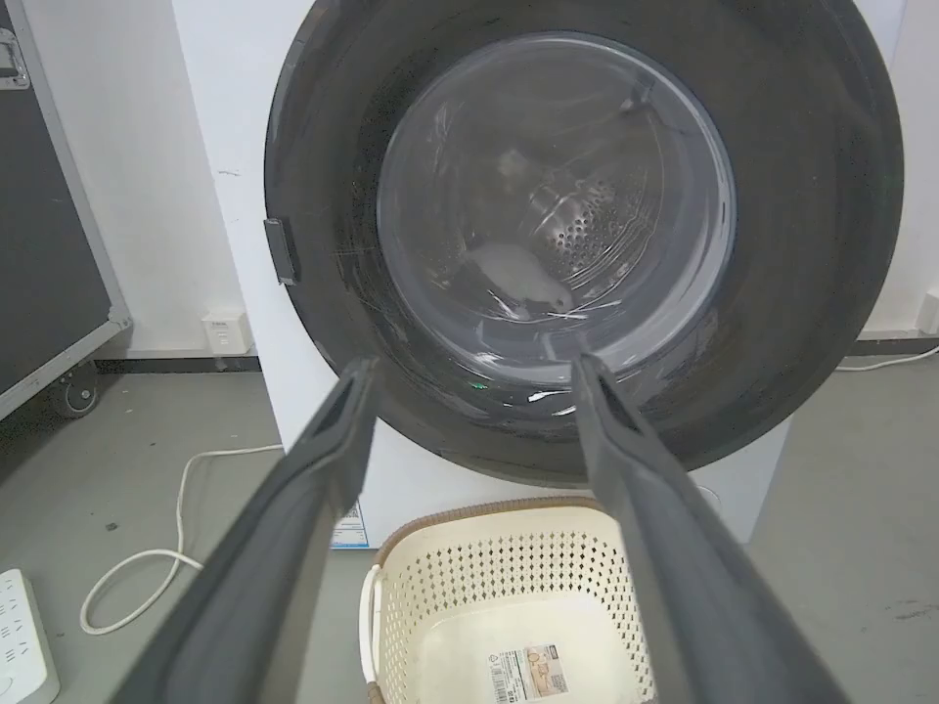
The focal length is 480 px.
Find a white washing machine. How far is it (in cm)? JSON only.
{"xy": [544, 179], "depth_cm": 46.9}
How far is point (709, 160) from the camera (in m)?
0.413
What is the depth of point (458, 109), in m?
0.427
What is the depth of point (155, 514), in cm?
78.1
